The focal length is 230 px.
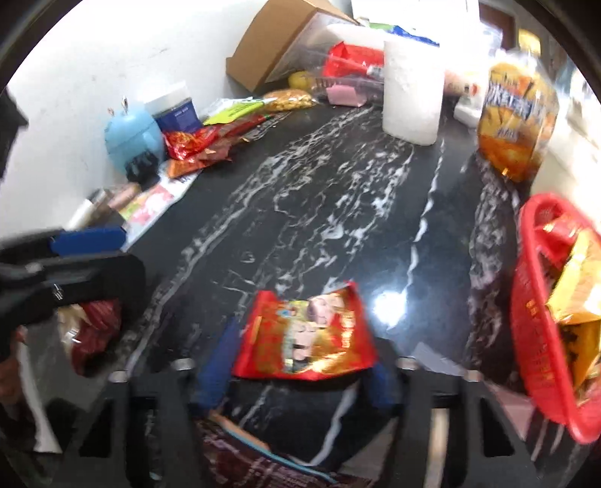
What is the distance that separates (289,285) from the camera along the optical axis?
14.6 centimetres

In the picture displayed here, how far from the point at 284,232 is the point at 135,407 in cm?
14.7

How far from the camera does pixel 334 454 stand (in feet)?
0.26

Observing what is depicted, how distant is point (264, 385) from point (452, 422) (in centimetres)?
9.4

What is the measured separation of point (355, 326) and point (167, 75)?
0.46 meters

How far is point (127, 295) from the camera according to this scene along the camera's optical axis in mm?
72

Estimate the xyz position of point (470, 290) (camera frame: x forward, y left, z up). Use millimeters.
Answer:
(124, -115, -29)

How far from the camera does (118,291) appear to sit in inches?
2.72

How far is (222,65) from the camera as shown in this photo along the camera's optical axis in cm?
36.6

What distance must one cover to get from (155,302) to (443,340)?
0.649 feet

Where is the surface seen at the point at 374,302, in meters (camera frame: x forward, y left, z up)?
(0.131, -0.044, -0.035)

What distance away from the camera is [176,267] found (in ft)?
0.55

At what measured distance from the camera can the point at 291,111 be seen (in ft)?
1.14

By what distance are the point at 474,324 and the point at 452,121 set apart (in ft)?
1.20

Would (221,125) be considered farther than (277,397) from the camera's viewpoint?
Yes

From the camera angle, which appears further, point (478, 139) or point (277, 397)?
point (478, 139)

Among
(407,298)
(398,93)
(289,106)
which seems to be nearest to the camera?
(407,298)

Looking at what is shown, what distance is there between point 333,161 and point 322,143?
0.04 m

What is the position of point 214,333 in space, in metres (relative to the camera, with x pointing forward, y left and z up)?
(0.129, 0.053, -0.055)

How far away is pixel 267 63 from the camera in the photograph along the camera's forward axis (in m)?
0.34

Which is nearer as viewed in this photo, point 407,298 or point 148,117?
point 407,298

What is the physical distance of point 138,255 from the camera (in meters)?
0.18

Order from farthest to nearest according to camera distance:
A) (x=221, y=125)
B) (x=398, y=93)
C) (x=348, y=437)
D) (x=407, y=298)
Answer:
1. (x=221, y=125)
2. (x=398, y=93)
3. (x=407, y=298)
4. (x=348, y=437)
